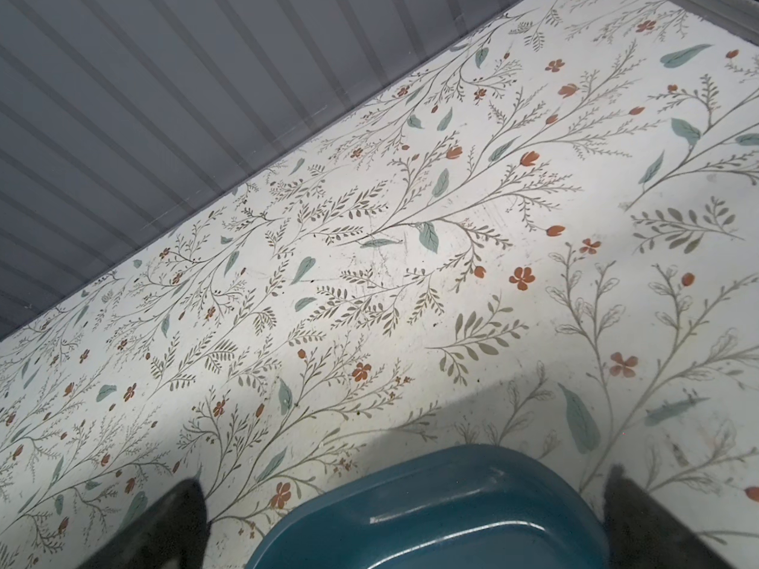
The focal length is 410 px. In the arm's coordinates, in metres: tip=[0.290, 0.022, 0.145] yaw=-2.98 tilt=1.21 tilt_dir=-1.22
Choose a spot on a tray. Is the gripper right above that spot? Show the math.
Tray: at (413, 550)
Going straight down, the gripper lands at: (530, 566)
Error right in the image ≈ -0.058 m
Error up in the image ≈ 0.009 m
Image right, in the arm's axes = (cos(yaw), sin(yaw)) = (cos(-2.98), sin(-2.98)) = (-0.987, -0.161)
Image up, in the arm's axes = (-sin(yaw), cos(yaw)) = (0.161, -0.987)
Move = error right × image right + error up × image up = -0.058 × (-0.987, -0.161) + 0.009 × (0.161, -0.987) = (0.059, 0.000) m
Goal = tip + move = (0.290, 0.022) + (0.059, 0.000) = (0.349, 0.022) m
Distance to move = √(0.059² + 0.000²) = 0.059 m
Lined up (within 0.02 m)? 0.059 ≥ 0.02, so no
